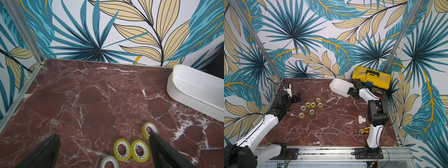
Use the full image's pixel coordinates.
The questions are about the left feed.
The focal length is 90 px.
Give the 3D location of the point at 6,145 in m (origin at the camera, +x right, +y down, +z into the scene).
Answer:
(-0.288, 0.158, 0.232)

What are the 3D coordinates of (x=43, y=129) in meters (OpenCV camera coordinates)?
(-0.210, 0.129, 0.269)

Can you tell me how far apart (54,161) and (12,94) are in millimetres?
431

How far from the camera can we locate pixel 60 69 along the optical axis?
1.369 ft

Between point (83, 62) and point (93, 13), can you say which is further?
point (83, 62)

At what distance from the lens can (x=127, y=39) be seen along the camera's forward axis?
440mm

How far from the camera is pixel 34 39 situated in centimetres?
40.6

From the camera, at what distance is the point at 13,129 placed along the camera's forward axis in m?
0.256

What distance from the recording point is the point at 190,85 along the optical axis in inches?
18.68

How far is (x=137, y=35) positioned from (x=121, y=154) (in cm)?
42.7

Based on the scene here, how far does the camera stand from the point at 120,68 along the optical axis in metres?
0.475

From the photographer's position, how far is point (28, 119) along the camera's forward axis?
0.277 meters

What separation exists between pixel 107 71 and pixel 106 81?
5.7cm

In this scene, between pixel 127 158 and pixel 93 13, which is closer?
pixel 127 158

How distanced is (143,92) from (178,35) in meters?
0.286

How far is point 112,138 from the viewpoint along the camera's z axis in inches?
11.33

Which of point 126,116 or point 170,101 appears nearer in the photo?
point 126,116

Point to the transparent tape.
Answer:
(121, 149)
